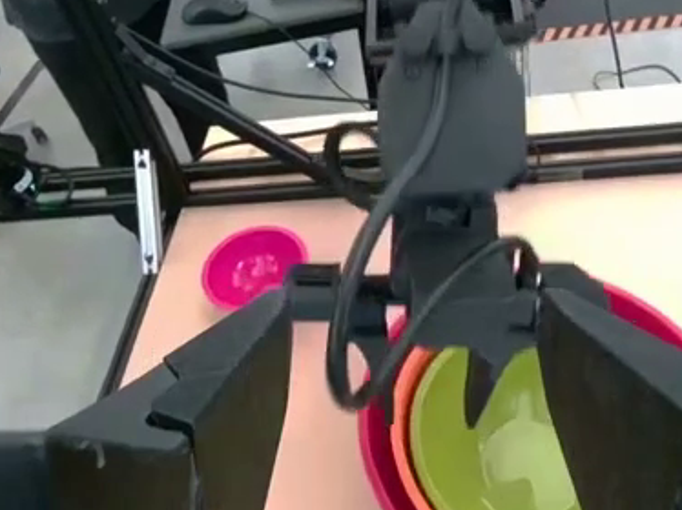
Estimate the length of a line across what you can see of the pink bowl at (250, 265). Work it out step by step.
Actual size ~ 12.2 cm
Edges: (202, 287), (300, 238)
Apparent size = sqrt((300 - 202)**2 + (287 - 238)**2) = 110 px
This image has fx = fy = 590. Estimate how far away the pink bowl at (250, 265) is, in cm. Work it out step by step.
Depth = focal length * actual size / apparent size = 590 * 12.2 / 110 = 65.4 cm
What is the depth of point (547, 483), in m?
0.465
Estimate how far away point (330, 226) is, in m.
0.759
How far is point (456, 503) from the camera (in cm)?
43.0
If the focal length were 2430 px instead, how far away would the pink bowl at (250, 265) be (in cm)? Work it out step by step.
Depth = focal length * actual size / apparent size = 2430 * 12.2 / 110 = 269.5 cm
